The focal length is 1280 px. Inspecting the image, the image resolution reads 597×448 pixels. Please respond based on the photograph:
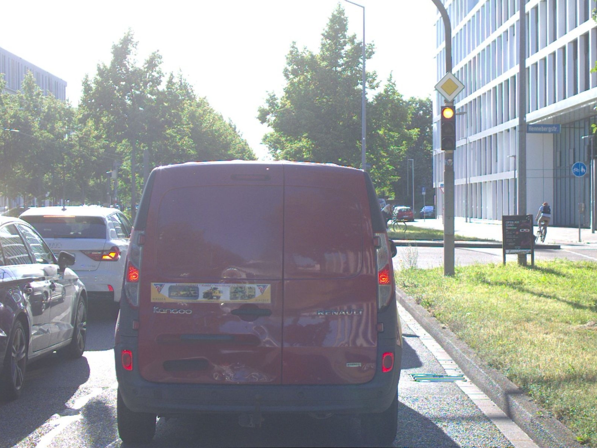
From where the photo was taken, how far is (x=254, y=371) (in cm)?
751

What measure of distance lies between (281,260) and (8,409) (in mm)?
2926

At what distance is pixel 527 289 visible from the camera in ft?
65.4

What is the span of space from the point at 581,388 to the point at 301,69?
2386 inches

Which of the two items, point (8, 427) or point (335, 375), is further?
point (8, 427)

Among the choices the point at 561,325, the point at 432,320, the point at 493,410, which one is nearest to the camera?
the point at 493,410

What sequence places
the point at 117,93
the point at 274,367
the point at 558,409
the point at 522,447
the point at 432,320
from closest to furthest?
the point at 274,367 → the point at 522,447 → the point at 558,409 → the point at 432,320 → the point at 117,93

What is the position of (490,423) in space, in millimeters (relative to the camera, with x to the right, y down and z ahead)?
(1377, 1424, 9169)

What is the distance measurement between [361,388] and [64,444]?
1991 millimetres

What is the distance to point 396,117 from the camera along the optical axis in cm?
6637

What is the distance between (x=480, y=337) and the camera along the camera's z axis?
43.3 feet

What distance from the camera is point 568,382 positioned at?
999 cm

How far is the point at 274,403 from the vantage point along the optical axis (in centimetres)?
738

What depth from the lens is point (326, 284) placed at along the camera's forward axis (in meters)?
7.48

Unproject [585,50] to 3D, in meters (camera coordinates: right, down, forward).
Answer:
(15.20, -9.09, 67.31)

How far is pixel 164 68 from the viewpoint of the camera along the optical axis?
68.7 m

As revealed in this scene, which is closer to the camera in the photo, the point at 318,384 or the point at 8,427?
the point at 318,384

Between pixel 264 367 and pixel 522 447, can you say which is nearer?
pixel 264 367

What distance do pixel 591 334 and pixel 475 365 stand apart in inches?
82.7

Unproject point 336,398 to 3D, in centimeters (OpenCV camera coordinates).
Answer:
(22, 100, 741)

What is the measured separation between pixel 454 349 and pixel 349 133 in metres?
53.2

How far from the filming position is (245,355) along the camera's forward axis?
7522mm

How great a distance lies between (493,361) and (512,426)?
7.69 ft
